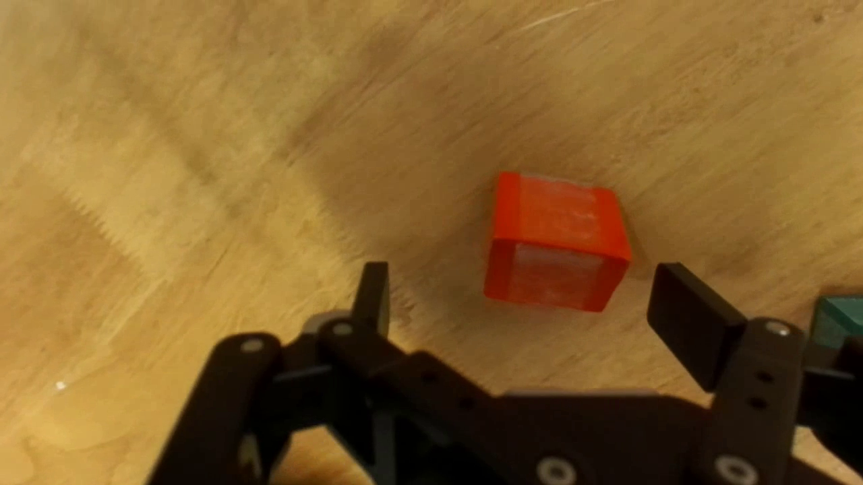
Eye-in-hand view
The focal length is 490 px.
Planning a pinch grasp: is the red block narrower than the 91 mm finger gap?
yes
